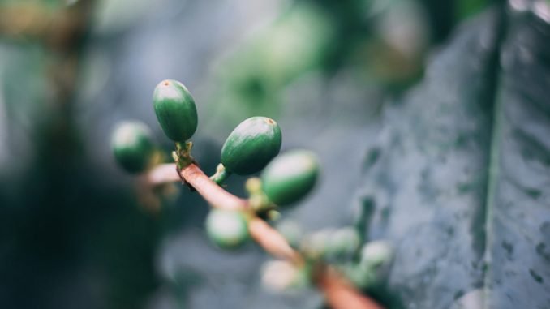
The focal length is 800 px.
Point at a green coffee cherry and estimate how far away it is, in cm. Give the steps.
Location: (251, 145)
Edges: (226, 169), (276, 122)
Size in pixels = √((276 − 226)² + (169 − 122)²) = 69 px
Physical size ≈ 1.3 cm
Distance from the camera = focal length × physical size ÷ size in pixels = 800 × 1.3 ÷ 69 = 15.1 cm
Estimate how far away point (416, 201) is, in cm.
20.7
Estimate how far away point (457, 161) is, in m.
0.20
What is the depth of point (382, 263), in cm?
19.7
